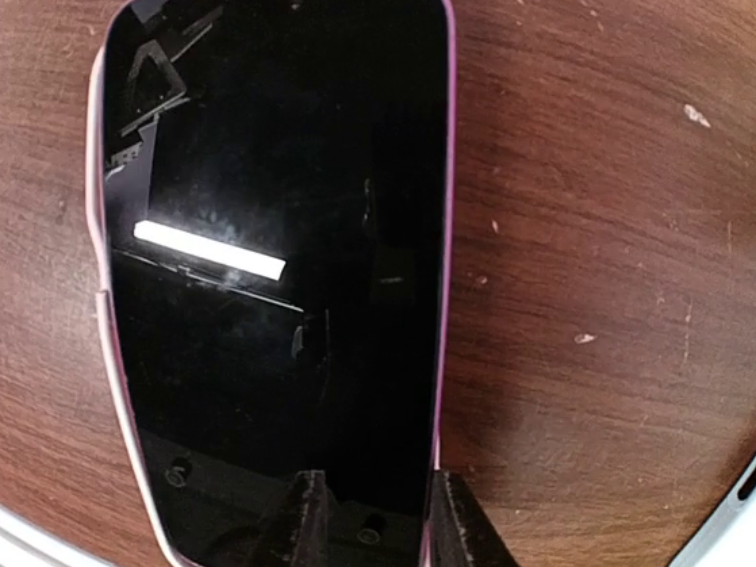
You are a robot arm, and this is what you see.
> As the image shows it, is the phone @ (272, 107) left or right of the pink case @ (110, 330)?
Right.
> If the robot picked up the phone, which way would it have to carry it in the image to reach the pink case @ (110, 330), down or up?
Down.
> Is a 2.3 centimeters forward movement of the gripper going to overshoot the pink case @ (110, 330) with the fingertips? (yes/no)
Yes.
